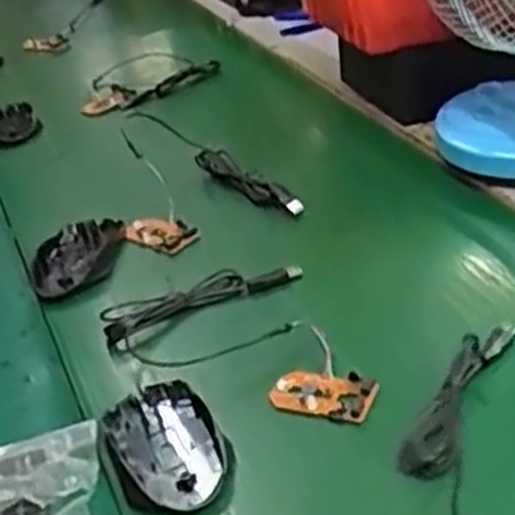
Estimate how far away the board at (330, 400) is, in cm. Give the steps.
Edge pixels: (272, 385), (374, 403)
True span ≈ 6.9 cm
Span in the image = √((374 − 272)² + (403 − 385)²) = 104 px
Focal length ≈ 870 px
Depth = focal length × true span / span in the image = 870 × 6.9 / 104 = 57.7 cm
